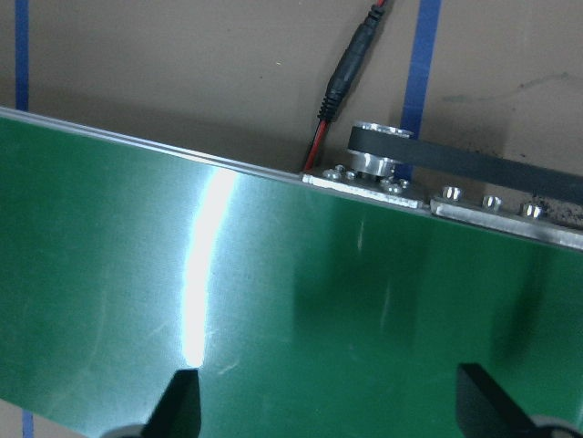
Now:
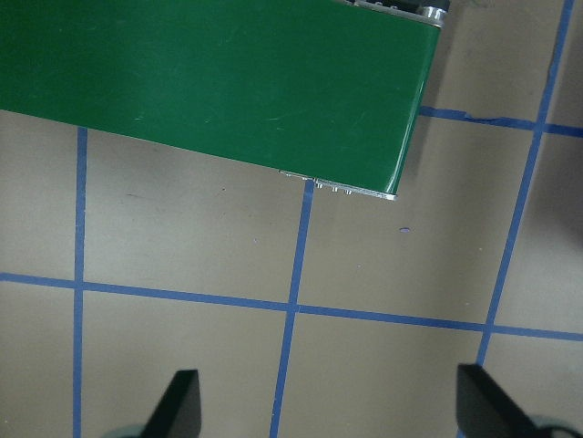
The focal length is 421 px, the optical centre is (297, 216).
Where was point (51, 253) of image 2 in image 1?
out of view
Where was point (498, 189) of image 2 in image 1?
out of view
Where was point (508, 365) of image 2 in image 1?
out of view
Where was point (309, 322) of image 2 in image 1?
out of view
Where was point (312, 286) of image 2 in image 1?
out of view
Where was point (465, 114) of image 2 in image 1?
out of view
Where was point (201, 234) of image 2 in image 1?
out of view
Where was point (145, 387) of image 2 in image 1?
out of view
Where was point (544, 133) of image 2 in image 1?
out of view
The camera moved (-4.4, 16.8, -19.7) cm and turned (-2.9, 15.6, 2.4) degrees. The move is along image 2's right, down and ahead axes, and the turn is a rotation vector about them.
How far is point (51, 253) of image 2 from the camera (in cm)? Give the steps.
In image 1: out of view, so can't triangulate
Depth ≈ 47.2 cm
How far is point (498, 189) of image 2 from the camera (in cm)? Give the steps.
In image 1: out of view, so can't triangulate
Depth ≈ 47.1 cm
